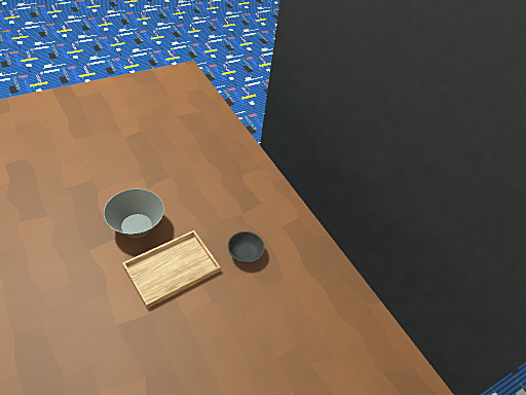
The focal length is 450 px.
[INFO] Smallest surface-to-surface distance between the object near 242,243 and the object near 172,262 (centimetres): 3 cm
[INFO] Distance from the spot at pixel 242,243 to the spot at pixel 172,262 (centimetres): 16 cm
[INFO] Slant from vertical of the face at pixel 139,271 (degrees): 90 deg
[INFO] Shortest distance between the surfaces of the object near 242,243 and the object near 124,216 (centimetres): 15 cm
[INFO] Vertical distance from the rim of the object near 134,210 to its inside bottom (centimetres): 5 cm
